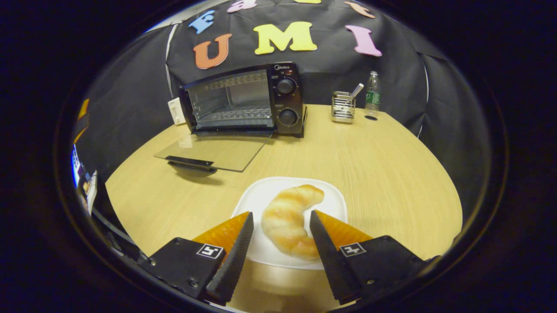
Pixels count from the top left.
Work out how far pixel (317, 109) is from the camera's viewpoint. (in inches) About 20.8in.
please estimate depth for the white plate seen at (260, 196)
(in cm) About 19.0cm.
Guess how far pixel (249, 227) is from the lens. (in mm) About 120mm.
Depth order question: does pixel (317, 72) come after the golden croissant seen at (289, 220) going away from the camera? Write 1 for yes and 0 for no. 1
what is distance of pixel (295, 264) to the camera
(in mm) About 100mm.
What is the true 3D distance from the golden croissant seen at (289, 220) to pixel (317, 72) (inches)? About 30.2in.
